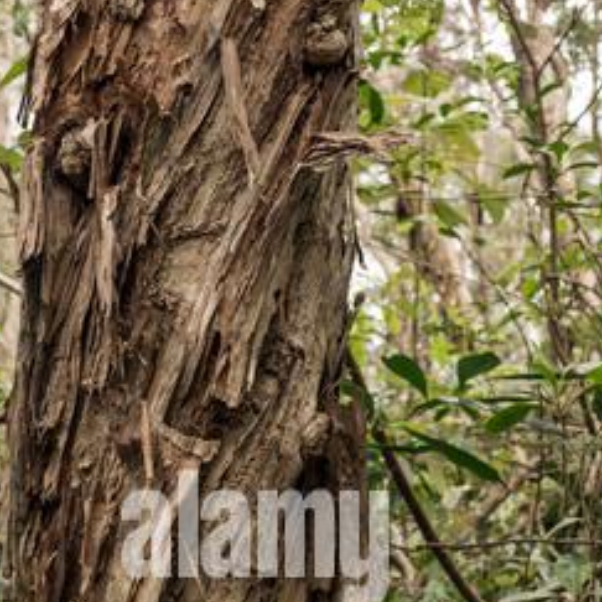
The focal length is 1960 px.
Q1. how big is the knot on trunk at (75,157) lengthwise
A. 0.06 m
B. 0.12 m
A1. A

Q2. What is the depth value of the knot on trunk at (75,157)?
A. 1.85 m
B. 1.13 m
A2. A

